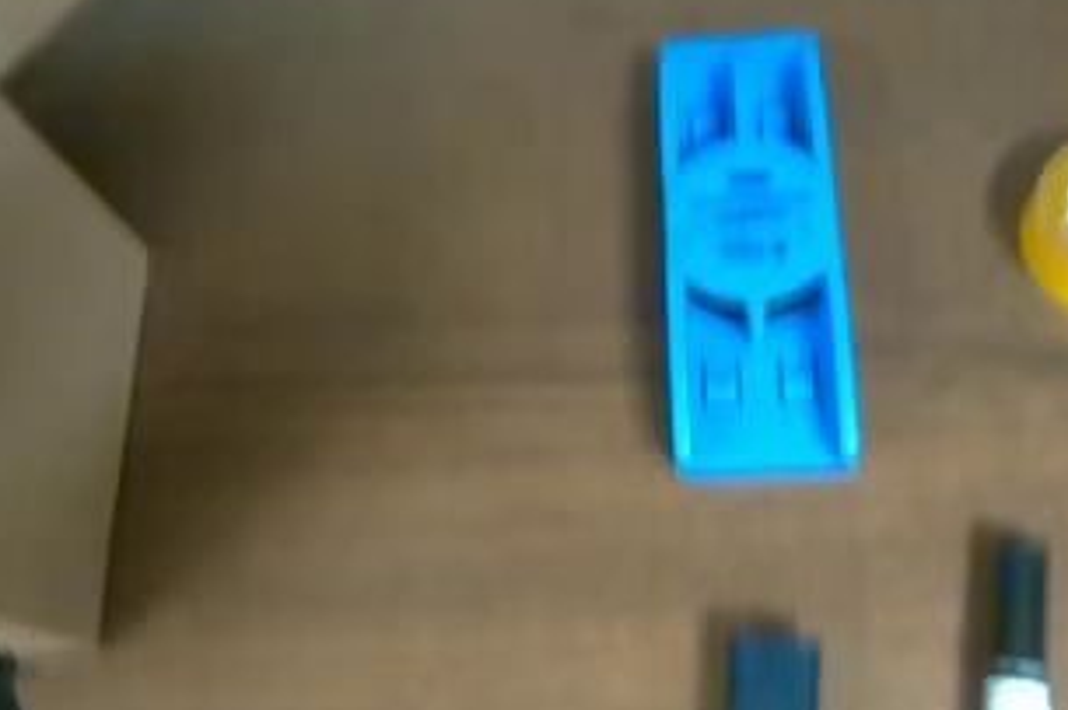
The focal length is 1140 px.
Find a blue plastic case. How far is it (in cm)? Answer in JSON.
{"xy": [761, 368], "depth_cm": 33.9}
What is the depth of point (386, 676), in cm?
31.9
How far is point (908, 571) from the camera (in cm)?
31.6
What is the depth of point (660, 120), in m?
0.368
